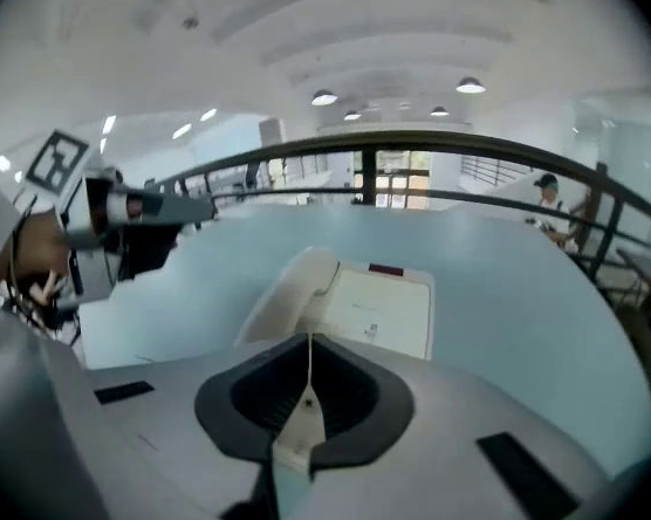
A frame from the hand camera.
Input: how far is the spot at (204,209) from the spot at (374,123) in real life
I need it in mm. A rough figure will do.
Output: 7376 millimeters
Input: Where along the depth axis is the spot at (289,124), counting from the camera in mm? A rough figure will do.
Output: 4718 millimeters
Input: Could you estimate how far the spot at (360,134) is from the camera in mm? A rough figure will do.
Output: 582 millimeters
